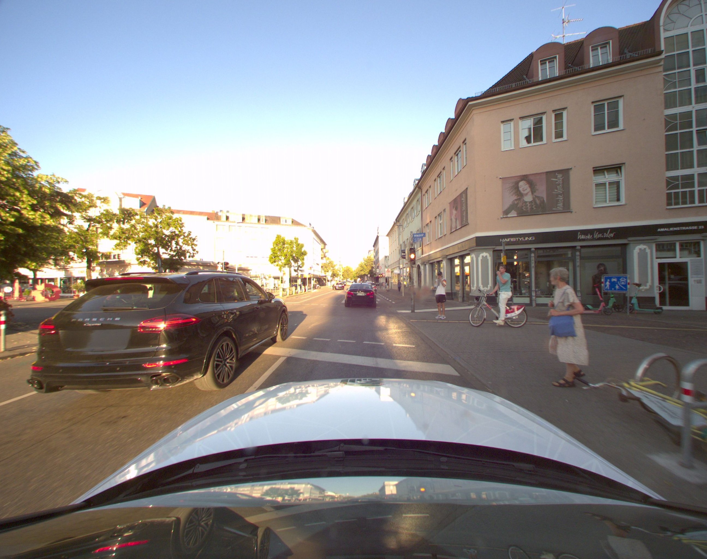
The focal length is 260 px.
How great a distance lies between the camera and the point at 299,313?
12267 millimetres

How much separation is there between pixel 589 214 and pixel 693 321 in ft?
19.7

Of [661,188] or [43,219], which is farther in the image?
[661,188]

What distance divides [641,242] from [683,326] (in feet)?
20.5

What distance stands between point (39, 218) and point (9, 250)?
2009 millimetres

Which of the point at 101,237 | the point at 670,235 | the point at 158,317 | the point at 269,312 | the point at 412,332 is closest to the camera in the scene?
the point at 158,317

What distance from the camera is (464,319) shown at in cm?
991

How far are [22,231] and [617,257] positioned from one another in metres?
23.6

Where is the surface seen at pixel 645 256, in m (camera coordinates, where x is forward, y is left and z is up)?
(11.90, -12.91, 0.93)

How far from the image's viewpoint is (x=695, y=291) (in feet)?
37.6

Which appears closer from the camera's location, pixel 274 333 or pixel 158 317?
pixel 158 317

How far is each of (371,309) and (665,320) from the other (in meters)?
11.0

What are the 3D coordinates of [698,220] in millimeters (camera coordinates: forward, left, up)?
(11276, -14503, 2420)

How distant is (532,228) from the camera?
1347 centimetres

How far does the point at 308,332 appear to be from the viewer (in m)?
7.70

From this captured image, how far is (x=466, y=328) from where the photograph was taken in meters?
8.04

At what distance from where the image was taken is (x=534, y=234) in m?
13.4

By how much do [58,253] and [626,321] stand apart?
2121 cm

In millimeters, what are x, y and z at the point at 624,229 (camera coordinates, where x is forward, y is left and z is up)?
(12137, -12206, 2212)

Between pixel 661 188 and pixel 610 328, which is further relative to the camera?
pixel 661 188

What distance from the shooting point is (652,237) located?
1177 centimetres

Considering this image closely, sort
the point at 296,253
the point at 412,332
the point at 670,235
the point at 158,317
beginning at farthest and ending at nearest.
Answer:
the point at 296,253, the point at 670,235, the point at 412,332, the point at 158,317

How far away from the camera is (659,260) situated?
39.0 ft
